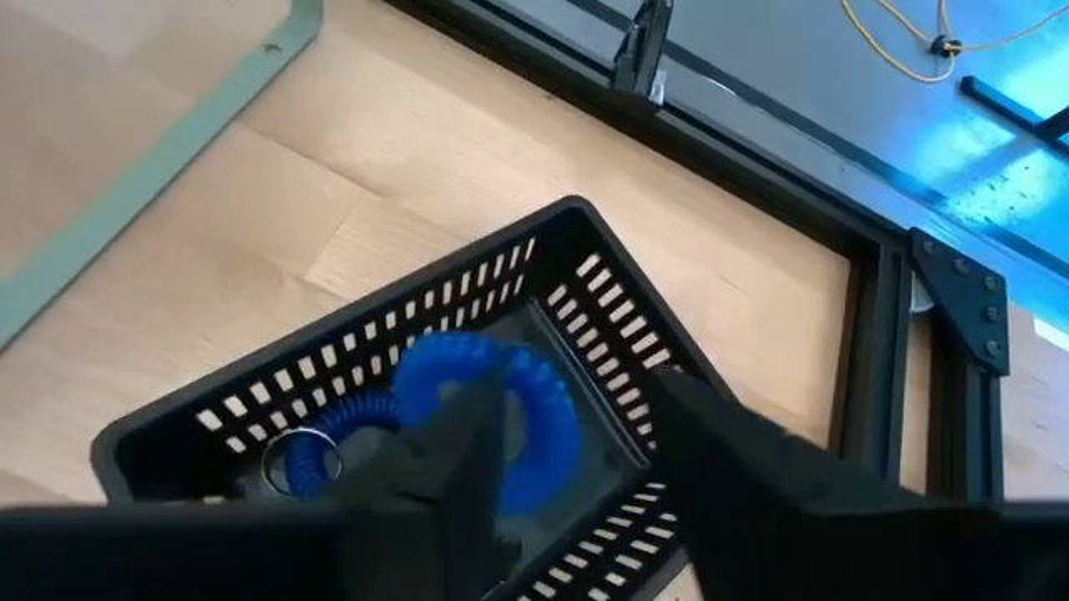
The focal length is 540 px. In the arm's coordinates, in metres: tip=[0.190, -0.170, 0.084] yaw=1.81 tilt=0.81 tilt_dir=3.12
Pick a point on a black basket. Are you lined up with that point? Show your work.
Black basket: pixel (543, 284)
Spot straight below the gripper: (489, 456)
Error right in the image ≈ 0.017 m
Error up in the image ≈ 0.066 m
Image right, in the arm's axes = (cos(yaw), sin(yaw)) = (cos(1.81), sin(1.81)) = (-0.237, 0.972)
Image up, in the arm's axes = (-sin(yaw), cos(yaw)) = (-0.972, -0.237)
Move = error right × image right + error up × image up = 0.017 × (-0.237, 0.972) + 0.066 × (-0.972, -0.237) = (-0.068, 0.001) m
New position = tip + move = (0.190, -0.170) + (-0.068, 0.001) = (0.122, -0.169) m
Distance to move = √((-0.068)² + 0.001²) = 0.068 m
Lined up (within 0.02 m)? 0.068 ≥ 0.02, so no
